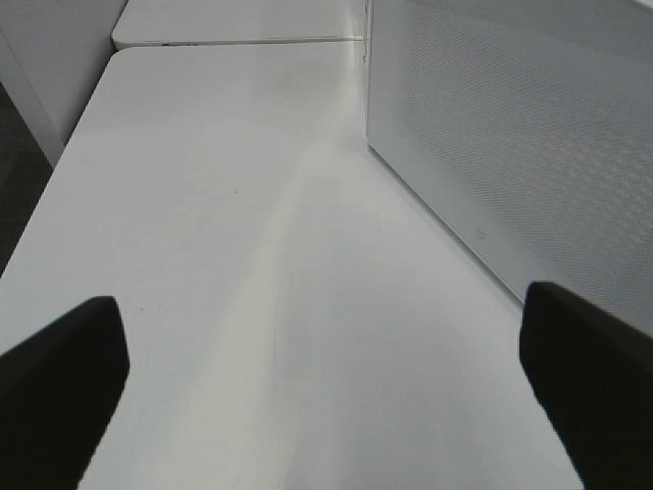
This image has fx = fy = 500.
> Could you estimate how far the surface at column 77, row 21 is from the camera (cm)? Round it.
~63 cm
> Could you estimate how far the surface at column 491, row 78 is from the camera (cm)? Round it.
~34 cm
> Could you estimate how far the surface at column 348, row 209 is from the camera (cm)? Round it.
~49 cm
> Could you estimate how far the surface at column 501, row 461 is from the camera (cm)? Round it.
~34 cm
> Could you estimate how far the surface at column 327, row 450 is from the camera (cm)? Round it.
~35 cm
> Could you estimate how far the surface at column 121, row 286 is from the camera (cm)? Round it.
~44 cm
